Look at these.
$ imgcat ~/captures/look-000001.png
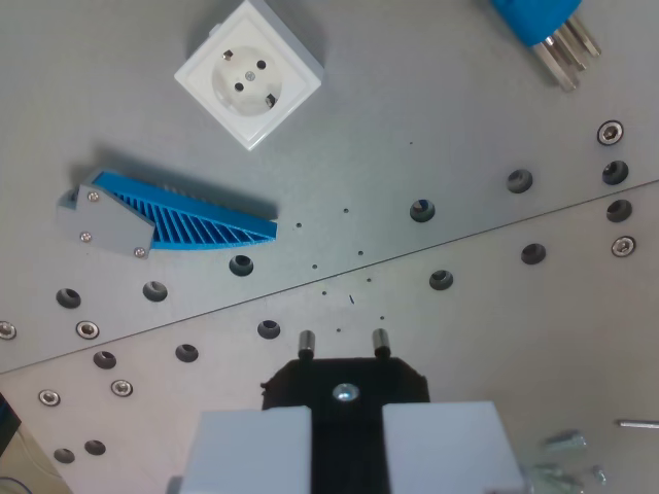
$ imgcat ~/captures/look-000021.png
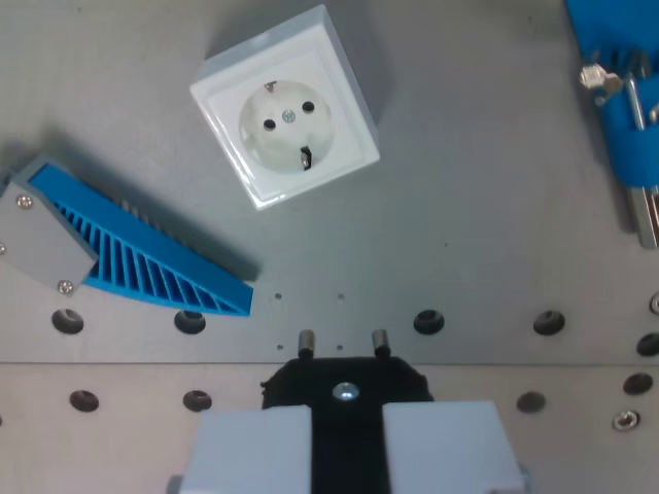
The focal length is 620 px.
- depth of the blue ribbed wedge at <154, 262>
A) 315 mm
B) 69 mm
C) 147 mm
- A) 315 mm
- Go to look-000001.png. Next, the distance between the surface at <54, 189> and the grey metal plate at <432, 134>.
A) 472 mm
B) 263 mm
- B) 263 mm
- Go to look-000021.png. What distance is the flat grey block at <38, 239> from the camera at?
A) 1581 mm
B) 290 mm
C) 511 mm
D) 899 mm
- B) 290 mm
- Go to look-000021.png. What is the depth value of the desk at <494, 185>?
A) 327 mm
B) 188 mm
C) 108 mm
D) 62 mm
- A) 327 mm
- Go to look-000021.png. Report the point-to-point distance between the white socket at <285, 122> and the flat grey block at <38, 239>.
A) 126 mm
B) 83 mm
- A) 126 mm
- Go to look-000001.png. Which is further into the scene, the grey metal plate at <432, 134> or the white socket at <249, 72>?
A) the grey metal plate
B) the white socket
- A) the grey metal plate
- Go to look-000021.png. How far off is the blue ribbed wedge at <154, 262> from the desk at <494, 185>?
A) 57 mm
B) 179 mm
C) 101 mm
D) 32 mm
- B) 179 mm
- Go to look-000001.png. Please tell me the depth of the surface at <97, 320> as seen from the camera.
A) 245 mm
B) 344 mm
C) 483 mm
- C) 483 mm
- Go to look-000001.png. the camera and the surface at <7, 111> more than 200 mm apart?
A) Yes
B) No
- A) Yes
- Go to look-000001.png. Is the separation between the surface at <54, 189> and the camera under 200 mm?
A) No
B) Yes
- A) No
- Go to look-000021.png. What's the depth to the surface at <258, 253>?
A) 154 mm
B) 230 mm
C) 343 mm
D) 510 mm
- C) 343 mm
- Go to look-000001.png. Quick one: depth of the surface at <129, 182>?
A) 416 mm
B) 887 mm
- A) 416 mm
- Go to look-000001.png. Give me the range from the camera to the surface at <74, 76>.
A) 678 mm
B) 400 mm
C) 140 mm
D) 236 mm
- B) 400 mm
